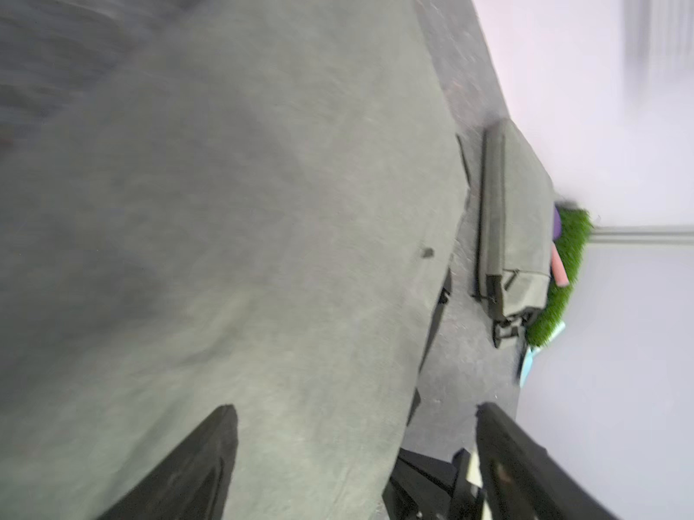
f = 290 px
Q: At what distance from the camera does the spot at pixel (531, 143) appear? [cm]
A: The spot at pixel (531, 143) sits about 62.3cm away.
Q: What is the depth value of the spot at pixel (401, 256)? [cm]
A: I'd say 23.4cm.
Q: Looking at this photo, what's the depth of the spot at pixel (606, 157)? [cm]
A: The camera is 59.4cm from the spot at pixel (606, 157).
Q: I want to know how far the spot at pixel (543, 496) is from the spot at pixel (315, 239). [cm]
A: About 13.5cm, straight-line.
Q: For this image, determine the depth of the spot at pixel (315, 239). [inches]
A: Close to 6.6in.
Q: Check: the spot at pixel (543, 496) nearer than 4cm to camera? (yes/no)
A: No.
